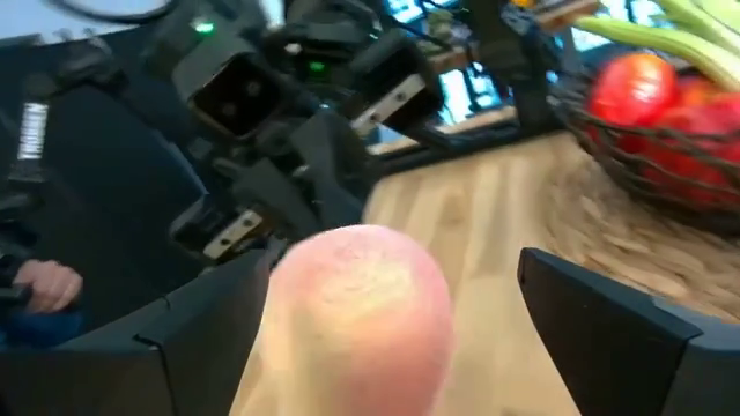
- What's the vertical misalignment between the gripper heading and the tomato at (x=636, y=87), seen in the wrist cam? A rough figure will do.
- I'd say 42 millimetres up.
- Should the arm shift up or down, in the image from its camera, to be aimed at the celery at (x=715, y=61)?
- Up, in the camera frame.
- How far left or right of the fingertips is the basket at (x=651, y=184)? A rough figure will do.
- Something like 208 millimetres right.
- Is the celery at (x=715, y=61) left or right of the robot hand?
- My answer: right.
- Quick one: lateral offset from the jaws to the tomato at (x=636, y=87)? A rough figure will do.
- It's 210 millimetres right.
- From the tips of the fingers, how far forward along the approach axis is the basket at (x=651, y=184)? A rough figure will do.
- 187 millimetres ahead.
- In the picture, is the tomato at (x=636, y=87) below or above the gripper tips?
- In the picture, the tomato at (x=636, y=87) is above the gripper tips.
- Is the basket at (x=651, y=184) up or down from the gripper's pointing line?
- Shift down.
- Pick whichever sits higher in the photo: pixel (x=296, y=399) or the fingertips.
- In the photo, the fingertips appear higher than pixel (x=296, y=399).
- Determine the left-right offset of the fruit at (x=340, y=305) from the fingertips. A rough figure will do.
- Should be 19 millimetres left.
